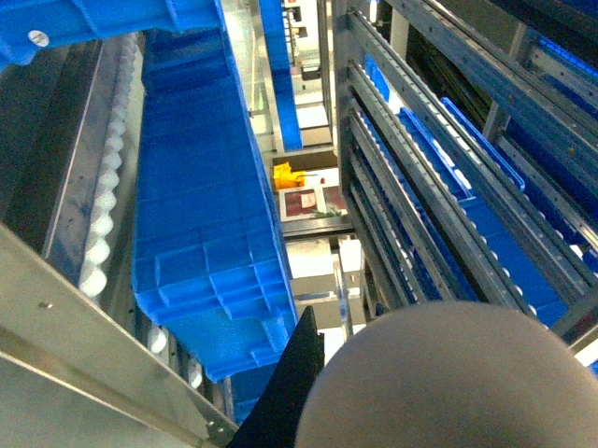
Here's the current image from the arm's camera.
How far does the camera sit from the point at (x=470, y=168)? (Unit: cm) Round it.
63
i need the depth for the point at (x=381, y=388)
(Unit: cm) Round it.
8
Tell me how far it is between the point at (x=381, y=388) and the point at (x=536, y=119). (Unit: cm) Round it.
48
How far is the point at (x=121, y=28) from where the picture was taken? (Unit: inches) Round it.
9
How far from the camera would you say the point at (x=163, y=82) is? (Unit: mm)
696
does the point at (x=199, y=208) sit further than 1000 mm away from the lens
No
